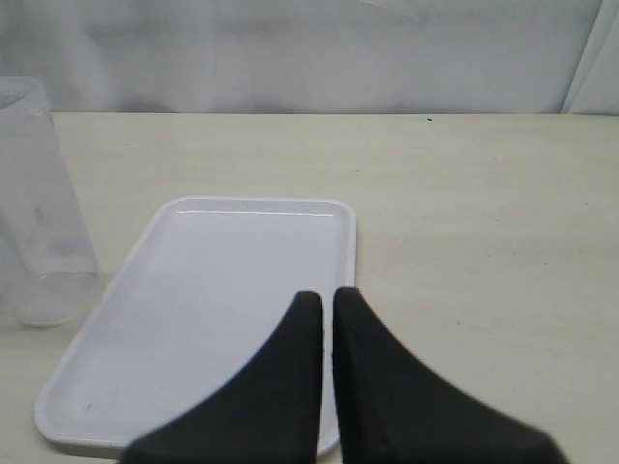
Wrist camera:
* **camera range to the point at x=144, y=96:** 72cm
* **depth margin the point at x=147, y=153 over the point at x=415, y=224:** 15cm
* **the point at x=239, y=281 depth estimate:** 39cm
* **the point at x=351, y=356 camera distance:** 8cm
* **Euclidean distance the point at x=144, y=96 to the point at x=351, y=356:** 71cm
* **viewer distance to the point at x=242, y=212:** 48cm
